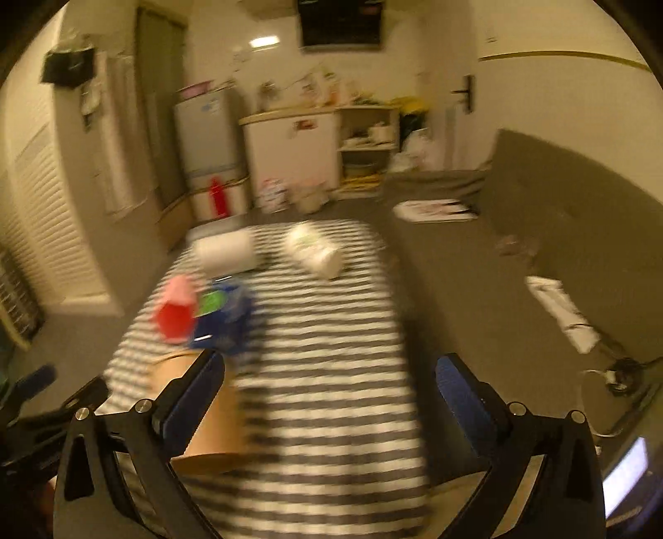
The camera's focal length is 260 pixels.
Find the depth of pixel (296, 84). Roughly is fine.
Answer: 179 centimeters
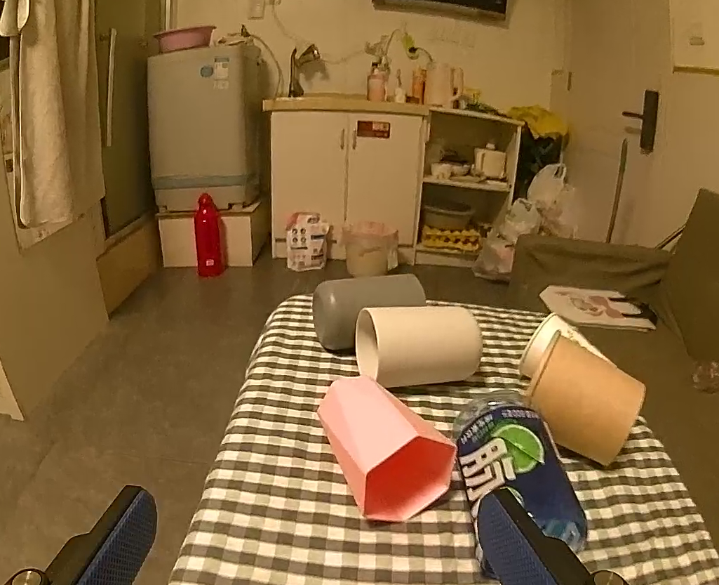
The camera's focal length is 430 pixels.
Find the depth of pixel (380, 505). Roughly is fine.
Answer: 23 centimeters
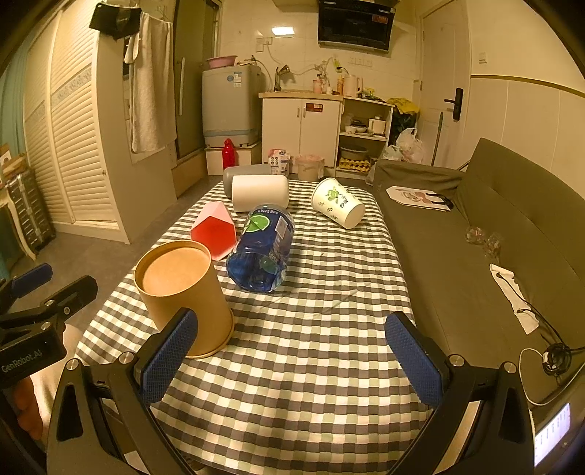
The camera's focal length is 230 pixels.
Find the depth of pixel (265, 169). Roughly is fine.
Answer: 45 centimeters
